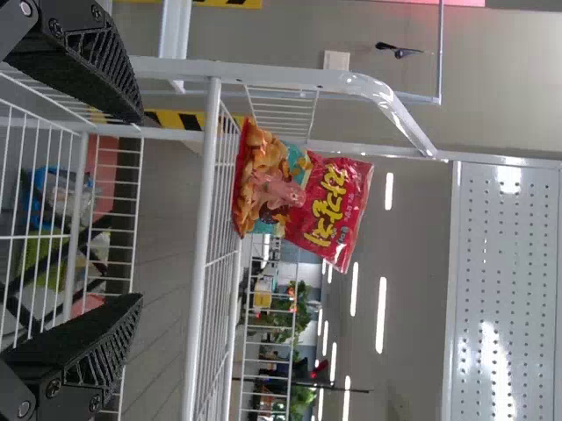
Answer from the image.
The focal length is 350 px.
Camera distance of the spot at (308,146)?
about 0.57 metres
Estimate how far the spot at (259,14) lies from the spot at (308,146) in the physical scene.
about 1.36 metres
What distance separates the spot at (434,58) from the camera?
about 1.58 metres
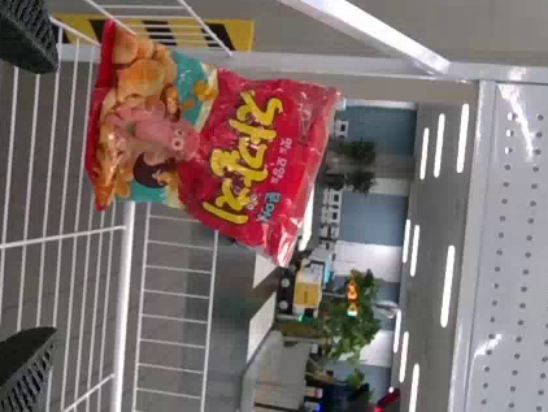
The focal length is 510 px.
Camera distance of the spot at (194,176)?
about 0.45 metres
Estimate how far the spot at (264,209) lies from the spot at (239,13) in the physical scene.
about 1.24 metres
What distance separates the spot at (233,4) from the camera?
about 1.55 metres
